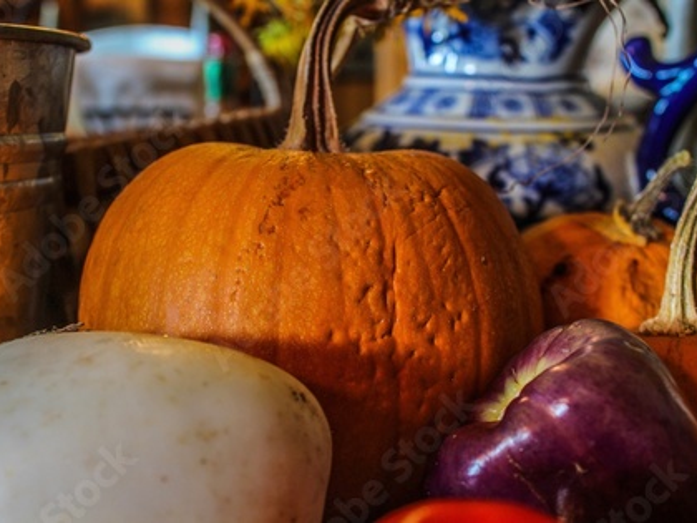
[INFO] length estimate for the pumpkin stem at (651, 198) (inches): 1.8
[INFO] lens-to-pumpkin stem at (651, 198) distance (inches): 26.4
[INFO] lens-to-small orange pumpkin at (613, 261) distance (inches): 26.1
[INFO] line length the small orange pumpkin at (613, 261) to the pumpkin stem at (651, 198) (inches): 1.4
